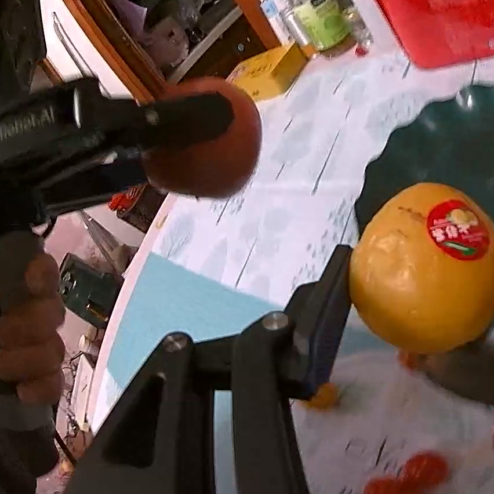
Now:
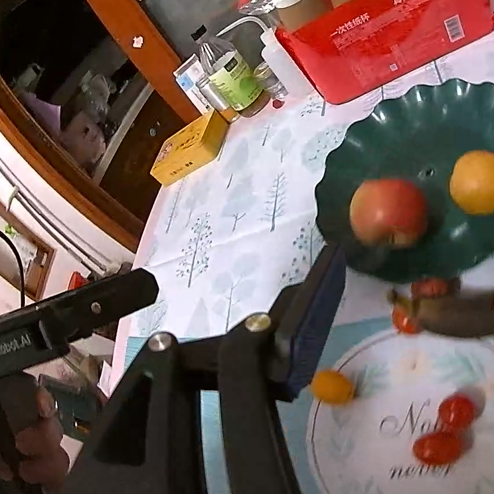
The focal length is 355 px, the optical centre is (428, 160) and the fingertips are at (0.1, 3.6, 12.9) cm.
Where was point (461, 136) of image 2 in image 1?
out of view
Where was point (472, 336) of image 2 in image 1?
[475, 400]
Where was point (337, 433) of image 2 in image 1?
[305, 433]
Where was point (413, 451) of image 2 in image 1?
[366, 488]
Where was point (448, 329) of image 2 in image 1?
[453, 385]
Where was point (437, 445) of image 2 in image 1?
[392, 492]
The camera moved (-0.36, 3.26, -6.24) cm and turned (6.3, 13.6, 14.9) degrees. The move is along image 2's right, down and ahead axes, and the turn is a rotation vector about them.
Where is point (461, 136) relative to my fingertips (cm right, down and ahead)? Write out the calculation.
Same point in image 1: out of view, so can't triangulate
Depth ≈ 37.3 cm
Right of the camera = (x - centre x) * depth / focal length = (461 - 428) * 37.3 / 355 = 3.5 cm
Down from the camera = (y - centre y) * depth / focal length = (136 - 160) * 37.3 / 355 = -2.5 cm
Offset = (right, down, depth) - fingertips = (3.5, -2.5, 37.3) - (0.1, 3.6, 12.9) = (3.4, -6.1, 24.4) cm
Between the fingers? no
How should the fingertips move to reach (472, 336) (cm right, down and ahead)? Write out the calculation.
Same point in image 1: (475, 400)
Lens distortion: too large to triangulate
Depth ≈ 22.7 cm
Right of the camera ≈ 3.1 cm
Down from the camera ≈ 12.4 cm
Offset = (right, down, depth) - fingertips = (3.1, 12.4, 22.7) - (0.1, 3.6, 12.9) = (3.0, 8.8, 9.8) cm
Between the fingers? no
